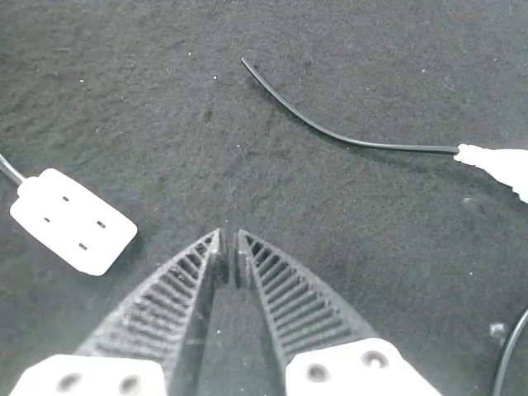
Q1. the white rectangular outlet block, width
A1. 0.03 meters

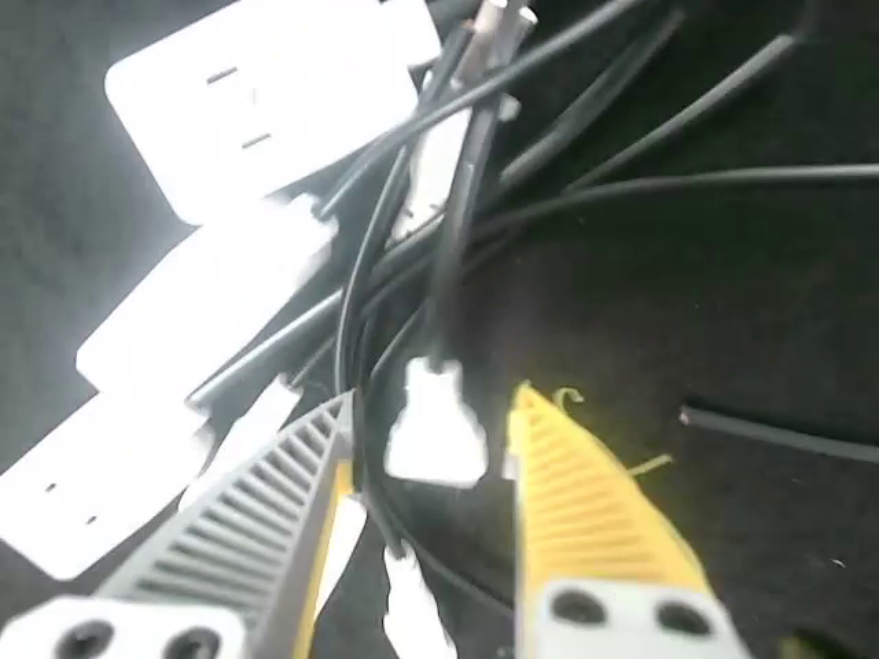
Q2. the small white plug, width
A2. 0.02 meters

